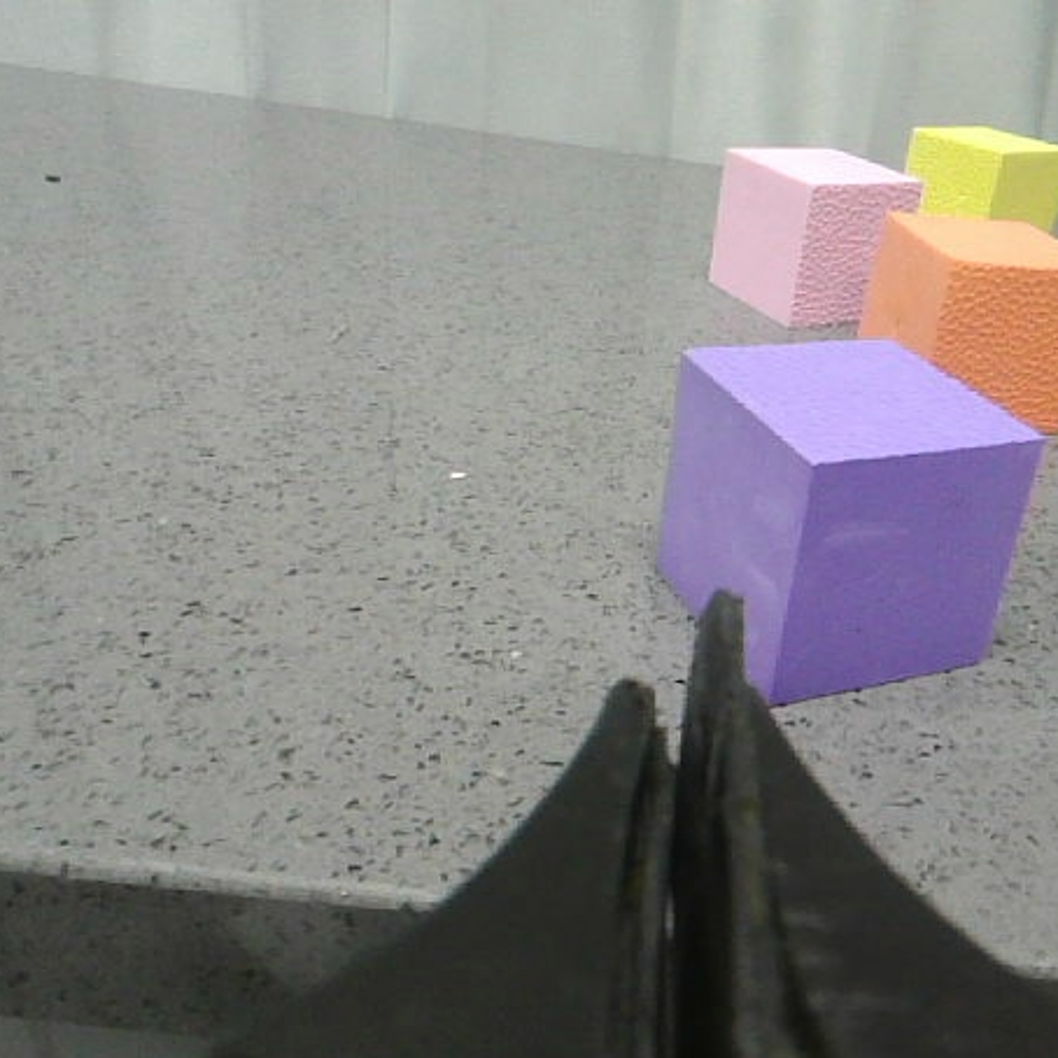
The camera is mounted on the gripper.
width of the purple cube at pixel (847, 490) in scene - 0.082 meters
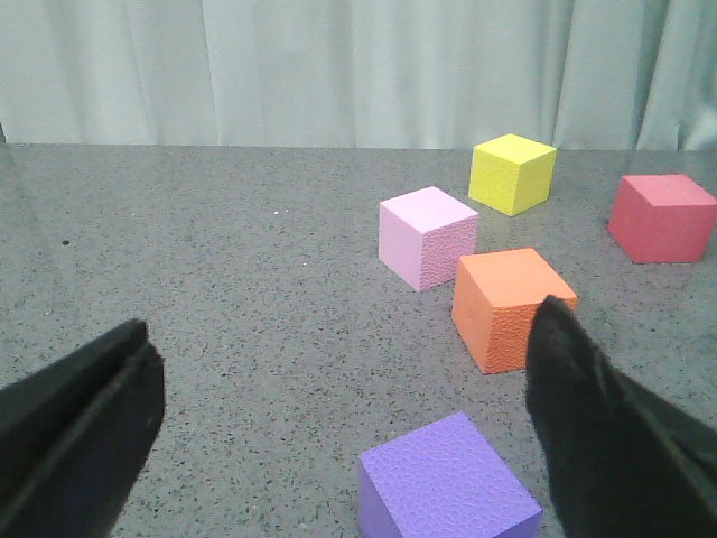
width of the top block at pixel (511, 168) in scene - 0.084 meters
